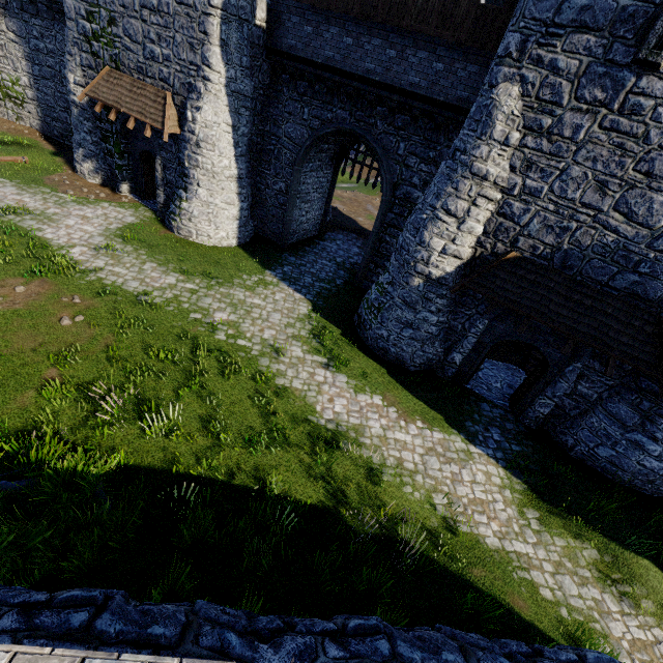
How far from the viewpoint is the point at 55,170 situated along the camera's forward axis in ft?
61.9

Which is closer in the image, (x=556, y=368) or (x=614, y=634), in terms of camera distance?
(x=614, y=634)

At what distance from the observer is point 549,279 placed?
9914 mm

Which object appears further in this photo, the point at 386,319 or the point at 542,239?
the point at 386,319

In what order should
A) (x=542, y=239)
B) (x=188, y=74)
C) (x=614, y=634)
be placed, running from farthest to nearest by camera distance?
(x=188, y=74) → (x=542, y=239) → (x=614, y=634)

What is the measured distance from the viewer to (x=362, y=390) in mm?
11430

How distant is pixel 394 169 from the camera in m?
14.2

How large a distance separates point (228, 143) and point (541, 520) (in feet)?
58.7

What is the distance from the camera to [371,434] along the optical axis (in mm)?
10016

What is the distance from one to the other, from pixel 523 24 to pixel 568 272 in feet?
21.4

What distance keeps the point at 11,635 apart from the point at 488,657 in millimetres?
4373

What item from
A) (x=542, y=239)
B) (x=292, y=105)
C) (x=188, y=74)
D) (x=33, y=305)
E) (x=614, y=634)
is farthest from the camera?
(x=292, y=105)

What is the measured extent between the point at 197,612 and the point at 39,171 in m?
23.5

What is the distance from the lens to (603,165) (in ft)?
28.0

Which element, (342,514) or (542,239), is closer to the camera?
(342,514)

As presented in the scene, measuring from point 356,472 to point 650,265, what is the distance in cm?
962

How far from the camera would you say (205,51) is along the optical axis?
12805 millimetres

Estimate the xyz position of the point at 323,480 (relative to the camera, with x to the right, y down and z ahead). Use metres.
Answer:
(-0.20, 3.82, 8.51)

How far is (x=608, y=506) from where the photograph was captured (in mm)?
9180

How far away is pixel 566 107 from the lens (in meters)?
8.44

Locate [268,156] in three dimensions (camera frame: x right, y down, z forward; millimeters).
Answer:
(-3217, -8960, 17016)

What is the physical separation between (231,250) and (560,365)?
15.0m

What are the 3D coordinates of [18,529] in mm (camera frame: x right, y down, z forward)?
(-5077, 3214, 5371)
